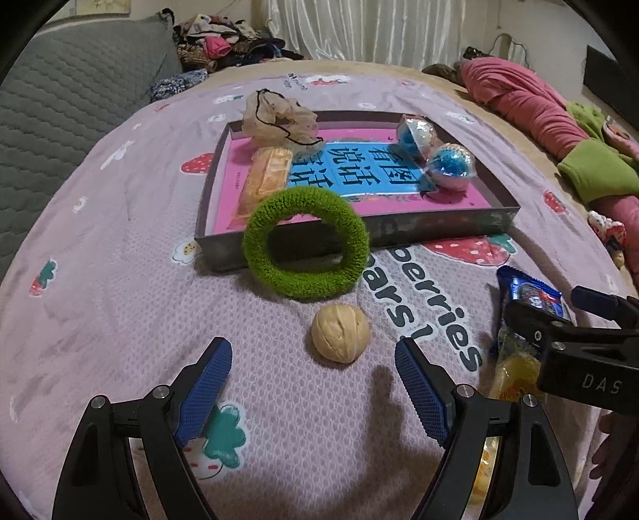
### Tell me how far into the scene point (x=245, y=132) sits, measured from the camera. Give it in millimeters.
236

### please estimate depth for point (x=467, y=179)
Give it in millimeters.
200

### Depth ordering question: point (x=501, y=137) in front of point (x=322, y=189) relative to the camera? Answer yes or no.
no

### Need depth of point (x=442, y=143) from the camera. Give it in millimeters.
285

